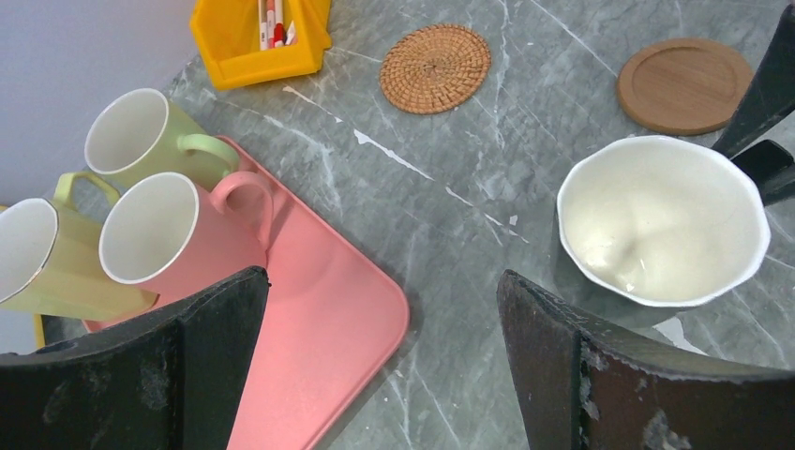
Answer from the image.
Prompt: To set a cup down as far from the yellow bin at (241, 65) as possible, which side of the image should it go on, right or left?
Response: right

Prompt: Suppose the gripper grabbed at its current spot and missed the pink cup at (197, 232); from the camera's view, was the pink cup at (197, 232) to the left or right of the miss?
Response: left

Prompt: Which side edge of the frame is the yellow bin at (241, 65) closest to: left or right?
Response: left

